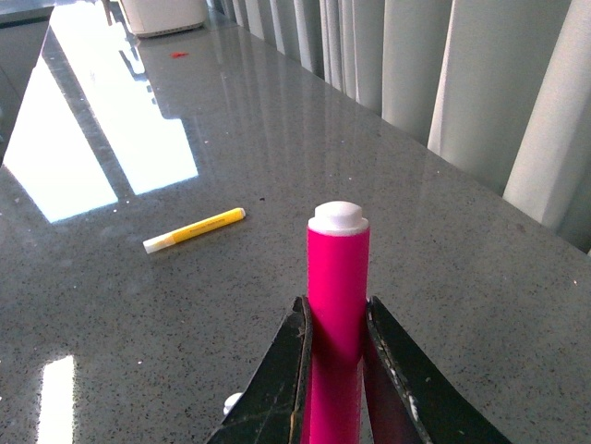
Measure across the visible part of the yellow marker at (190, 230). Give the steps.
Physical span ≈ 13.3 cm
Edges: (145, 247), (244, 211)
Span in the image = √((244 - 145)² + (247 - 211)²) = 105 px
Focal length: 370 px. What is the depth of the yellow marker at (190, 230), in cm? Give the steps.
Distance = focal length × physical span / span in the image = 370 × 13.3 / 105 = 46.9 cm
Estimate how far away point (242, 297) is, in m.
0.40
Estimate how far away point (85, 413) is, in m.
0.32
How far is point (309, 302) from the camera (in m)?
0.09
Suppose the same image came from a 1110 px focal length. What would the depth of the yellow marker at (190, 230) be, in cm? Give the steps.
Distance = focal length × physical span / span in the image = 1110 × 13.3 / 105 = 140.6 cm
